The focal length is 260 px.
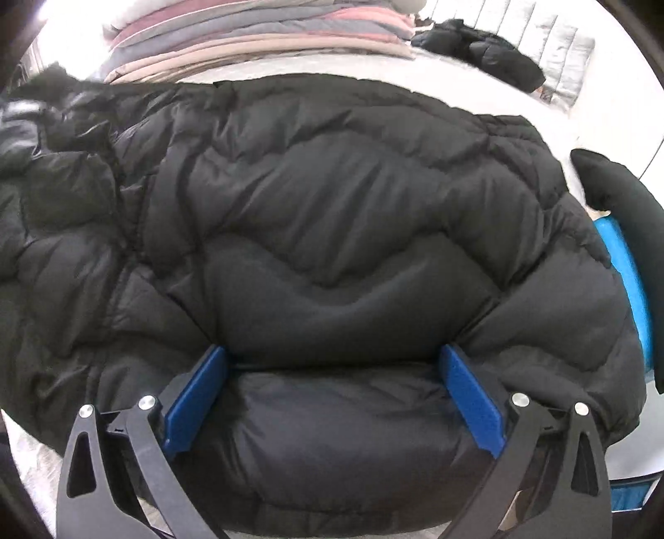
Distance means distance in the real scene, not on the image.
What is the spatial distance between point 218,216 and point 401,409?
0.112 meters

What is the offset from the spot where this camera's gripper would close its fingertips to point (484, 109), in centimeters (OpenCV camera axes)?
(28.6, -35.9, 21.8)

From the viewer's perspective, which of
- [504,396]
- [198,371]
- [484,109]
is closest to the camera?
[504,396]

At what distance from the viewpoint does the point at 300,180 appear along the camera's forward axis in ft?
0.325

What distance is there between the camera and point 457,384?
0.088 m

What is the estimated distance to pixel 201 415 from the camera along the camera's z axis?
0.079 m

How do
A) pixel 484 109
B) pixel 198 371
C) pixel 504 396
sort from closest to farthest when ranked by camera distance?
pixel 504 396 → pixel 198 371 → pixel 484 109

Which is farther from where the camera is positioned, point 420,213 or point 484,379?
point 420,213

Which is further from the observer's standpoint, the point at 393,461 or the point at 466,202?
the point at 466,202

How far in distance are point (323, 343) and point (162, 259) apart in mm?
85

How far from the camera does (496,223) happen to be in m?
0.102

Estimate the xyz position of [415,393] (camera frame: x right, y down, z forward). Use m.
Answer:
(0.035, 0.050, 0.099)

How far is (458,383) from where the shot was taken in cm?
8.7

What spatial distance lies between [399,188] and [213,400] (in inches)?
4.65

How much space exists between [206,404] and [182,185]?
98 millimetres

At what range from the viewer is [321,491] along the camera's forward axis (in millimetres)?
72

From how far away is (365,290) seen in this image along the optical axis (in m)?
0.100

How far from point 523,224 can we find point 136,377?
201 mm

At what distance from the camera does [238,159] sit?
0.343 feet

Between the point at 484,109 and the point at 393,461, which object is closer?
the point at 393,461

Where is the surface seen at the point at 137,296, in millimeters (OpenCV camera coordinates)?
(-93, 9, 96)

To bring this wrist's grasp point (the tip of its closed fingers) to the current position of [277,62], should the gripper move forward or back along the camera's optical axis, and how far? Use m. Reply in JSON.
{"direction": "forward", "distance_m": 0.228}

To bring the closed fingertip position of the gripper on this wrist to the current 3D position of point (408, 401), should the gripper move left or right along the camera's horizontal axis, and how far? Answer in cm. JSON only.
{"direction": "right", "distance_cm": 3.1}

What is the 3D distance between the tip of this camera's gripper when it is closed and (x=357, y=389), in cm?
3.0

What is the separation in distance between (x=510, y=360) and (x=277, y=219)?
0.123m

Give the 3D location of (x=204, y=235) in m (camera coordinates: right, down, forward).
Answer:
(-0.058, -0.019, 0.104)

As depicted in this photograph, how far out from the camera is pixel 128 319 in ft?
0.301
